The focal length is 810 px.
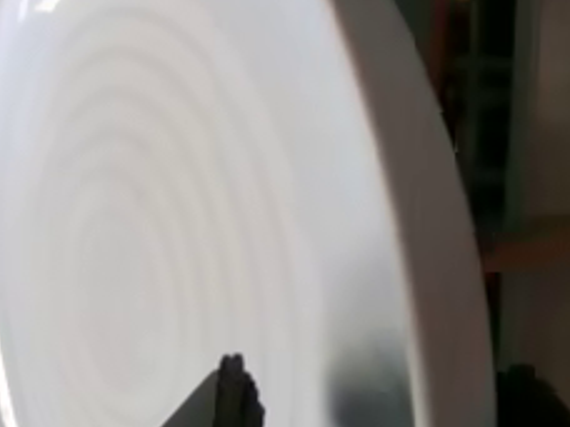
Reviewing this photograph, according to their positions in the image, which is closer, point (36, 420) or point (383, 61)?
point (383, 61)

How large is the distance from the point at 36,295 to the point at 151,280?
4.6 cm

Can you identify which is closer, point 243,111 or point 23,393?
point 243,111

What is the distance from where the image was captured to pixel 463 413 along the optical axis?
0.075 meters

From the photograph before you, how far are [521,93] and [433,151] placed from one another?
54 millimetres

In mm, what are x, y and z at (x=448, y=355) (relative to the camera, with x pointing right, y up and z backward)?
(15, -13, -74)

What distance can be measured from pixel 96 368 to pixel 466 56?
10.1 centimetres

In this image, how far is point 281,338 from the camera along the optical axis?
125mm

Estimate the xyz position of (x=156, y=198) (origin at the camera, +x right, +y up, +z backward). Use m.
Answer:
(-0.023, 0.003, -0.151)

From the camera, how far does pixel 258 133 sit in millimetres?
123

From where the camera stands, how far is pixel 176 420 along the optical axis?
0.082m

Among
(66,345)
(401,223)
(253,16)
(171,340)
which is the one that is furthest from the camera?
(66,345)

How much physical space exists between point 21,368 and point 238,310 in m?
0.085

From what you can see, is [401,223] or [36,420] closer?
[401,223]

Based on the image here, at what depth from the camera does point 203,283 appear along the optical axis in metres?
0.142

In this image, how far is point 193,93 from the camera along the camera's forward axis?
13.7cm

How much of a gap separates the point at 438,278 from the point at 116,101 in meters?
0.097

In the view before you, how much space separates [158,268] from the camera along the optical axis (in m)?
0.153

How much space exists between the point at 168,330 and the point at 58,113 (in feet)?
0.174

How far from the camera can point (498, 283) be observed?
12.4 cm

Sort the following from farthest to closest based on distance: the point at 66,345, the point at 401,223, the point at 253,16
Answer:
the point at 66,345 > the point at 253,16 > the point at 401,223

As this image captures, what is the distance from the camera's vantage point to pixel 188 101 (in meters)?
0.138

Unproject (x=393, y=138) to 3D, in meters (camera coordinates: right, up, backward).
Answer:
(0.010, 0.007, -0.074)
